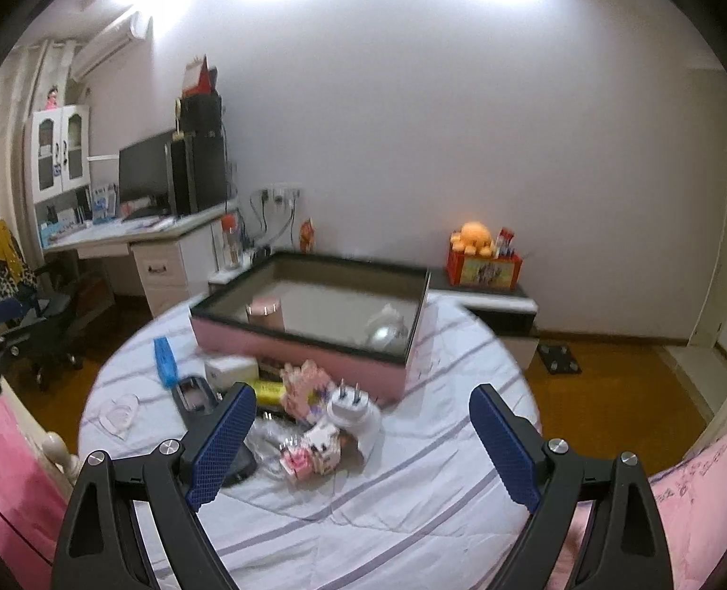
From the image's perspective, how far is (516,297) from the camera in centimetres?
118.8

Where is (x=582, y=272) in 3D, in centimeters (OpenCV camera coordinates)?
(128.3, -14.7, 136.1)

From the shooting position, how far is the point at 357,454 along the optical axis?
221 mm

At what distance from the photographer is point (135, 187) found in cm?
122.2

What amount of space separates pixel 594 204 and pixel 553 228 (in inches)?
12.67

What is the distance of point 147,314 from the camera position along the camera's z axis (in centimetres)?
172.1

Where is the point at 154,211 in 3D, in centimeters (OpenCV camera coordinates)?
(-113.5, -47.2, 124.5)

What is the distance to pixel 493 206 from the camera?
4.241 ft

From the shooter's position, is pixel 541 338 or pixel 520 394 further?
pixel 541 338

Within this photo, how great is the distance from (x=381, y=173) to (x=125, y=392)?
130.1 cm

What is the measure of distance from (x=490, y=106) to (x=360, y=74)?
0.621 meters

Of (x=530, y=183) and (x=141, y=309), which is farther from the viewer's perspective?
(x=141, y=309)

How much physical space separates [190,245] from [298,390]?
1.072 m

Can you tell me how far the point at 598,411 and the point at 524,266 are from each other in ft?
2.870

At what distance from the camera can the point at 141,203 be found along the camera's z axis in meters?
1.359

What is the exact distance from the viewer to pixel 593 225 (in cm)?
122.9

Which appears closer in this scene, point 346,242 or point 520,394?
point 520,394

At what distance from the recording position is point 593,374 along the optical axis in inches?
49.07

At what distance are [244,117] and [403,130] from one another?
2.625 ft

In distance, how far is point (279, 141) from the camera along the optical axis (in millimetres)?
1253

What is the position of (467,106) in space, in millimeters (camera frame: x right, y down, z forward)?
(483, -883, 1090)

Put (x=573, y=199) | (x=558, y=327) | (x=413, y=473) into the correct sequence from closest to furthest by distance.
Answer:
(x=413, y=473) < (x=573, y=199) < (x=558, y=327)

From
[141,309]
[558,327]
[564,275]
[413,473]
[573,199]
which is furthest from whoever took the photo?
[141,309]
